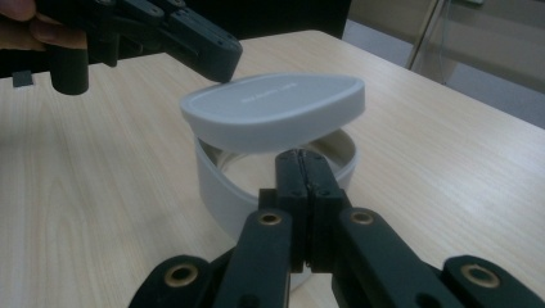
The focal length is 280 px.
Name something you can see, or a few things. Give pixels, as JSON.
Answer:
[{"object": "round container", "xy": [220, 186]}]

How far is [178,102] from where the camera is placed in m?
0.353

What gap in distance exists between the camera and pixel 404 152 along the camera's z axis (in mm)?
308

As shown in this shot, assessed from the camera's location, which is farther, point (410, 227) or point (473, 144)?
point (473, 144)

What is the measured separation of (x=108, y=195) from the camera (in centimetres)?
23.3

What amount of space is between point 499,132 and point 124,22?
425 millimetres

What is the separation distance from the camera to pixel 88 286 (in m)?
0.175

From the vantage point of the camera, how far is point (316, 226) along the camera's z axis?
7.7 cm

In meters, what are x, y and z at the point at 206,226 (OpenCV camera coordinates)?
(-0.051, 0.056, 0.215)

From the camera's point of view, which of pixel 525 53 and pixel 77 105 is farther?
pixel 525 53

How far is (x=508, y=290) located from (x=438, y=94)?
17.69 inches

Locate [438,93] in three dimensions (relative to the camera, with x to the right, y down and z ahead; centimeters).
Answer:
(25.8, -9.4, 42.9)

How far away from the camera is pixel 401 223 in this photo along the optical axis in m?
0.231

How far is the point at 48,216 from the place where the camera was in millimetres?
214

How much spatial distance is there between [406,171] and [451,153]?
0.074 meters

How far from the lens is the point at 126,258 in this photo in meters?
0.191

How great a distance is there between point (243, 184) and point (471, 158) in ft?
0.831
